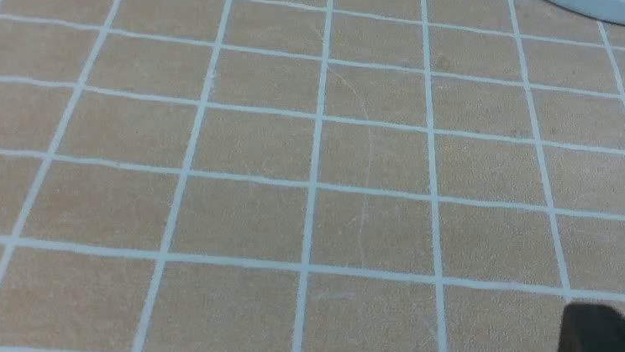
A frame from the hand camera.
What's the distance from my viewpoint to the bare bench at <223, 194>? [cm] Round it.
Looks like 27 cm.
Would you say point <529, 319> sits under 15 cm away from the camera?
no
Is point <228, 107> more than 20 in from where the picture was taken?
no
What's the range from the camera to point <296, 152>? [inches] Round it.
Close to 11 in.
